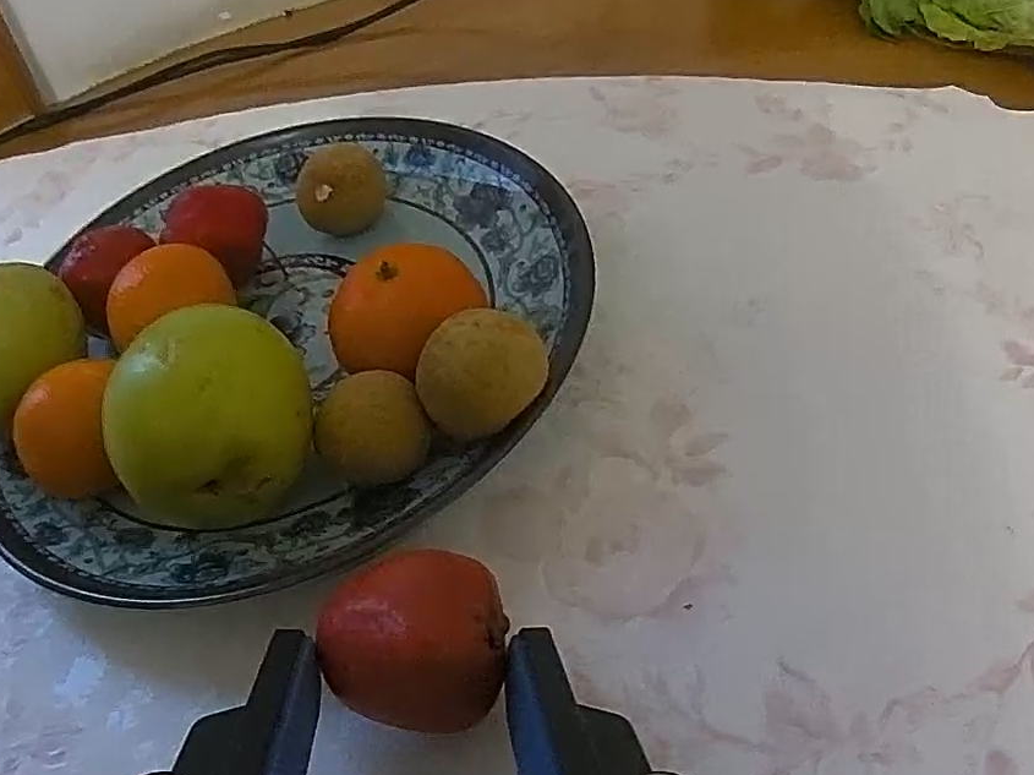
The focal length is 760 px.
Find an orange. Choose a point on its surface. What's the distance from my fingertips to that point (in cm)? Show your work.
Where the fingertips would meet: pixel (421, 666), depth ≈ 12.9 cm
Orange: pixel (404, 289), depth ≈ 15.6 cm
Ahead = object depth - fingertip depth = 15.6 - 12.9 = 2.7 cm
Right of the fingertips ≈ -0.3 cm
Down from the fingertips ≈ -7.2 cm
Distance = √(ahead² + right² + down²) = √(2.7² + (-0.3)² + (-7.2)²) = 7.7 cm
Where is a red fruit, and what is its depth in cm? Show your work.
Pixel: (411, 638)
Edges: (317, 641), (505, 641)
Size in pixels = 505 - 317 = 188 px
Real size ≈ 3.0 cm
Depth = focal length × real size / size in pixels = 760 × 3.0 / 188 = 12.1 cm
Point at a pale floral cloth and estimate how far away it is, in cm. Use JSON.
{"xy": [928, 500], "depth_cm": 13.3}
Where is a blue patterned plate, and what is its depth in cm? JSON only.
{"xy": [472, 196], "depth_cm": 21.0}
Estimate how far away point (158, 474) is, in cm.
14.1
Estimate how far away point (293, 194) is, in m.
0.237
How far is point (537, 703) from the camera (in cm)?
9.9
